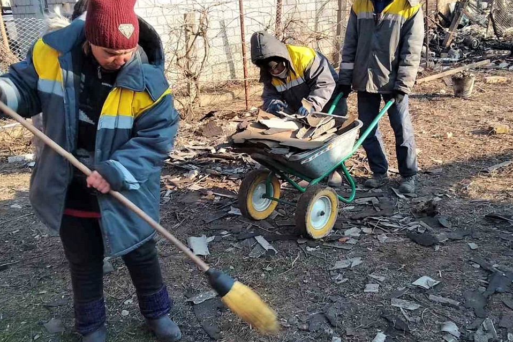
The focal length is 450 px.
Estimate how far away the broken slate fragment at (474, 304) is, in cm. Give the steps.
Endpoints: (477, 289), (477, 317)
Physical size ~ 18.7 cm
Size in pixels = 317 - 289 = 28 px
Depth = focal length * physical size / size in pixels = 450 * 18.7 / 28 = 300.5 cm
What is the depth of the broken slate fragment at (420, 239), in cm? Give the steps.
Endpoints: (408, 237), (438, 238)
Physical size ~ 25.6 cm
Size in pixels = sqrt((438 - 408)**2 + (238 - 237)**2) = 30 px
Depth = focal length * physical size / size in pixels = 450 * 25.6 / 30 = 384.0 cm
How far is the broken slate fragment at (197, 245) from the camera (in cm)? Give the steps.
Endpoints: (188, 245), (207, 245)
Physical size ~ 17.5 cm
Size in pixels = 207 - 188 = 19 px
Depth = focal length * physical size / size in pixels = 450 * 17.5 / 19 = 414.5 cm
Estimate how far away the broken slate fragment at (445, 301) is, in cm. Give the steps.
Endpoints: (428, 296), (459, 305)
Physical size ~ 22.6 cm
Size in pixels = sqrt((459 - 428)**2 + (305 - 296)**2) = 32 px
Depth = focal length * physical size / size in pixels = 450 * 22.6 / 32 = 317.8 cm
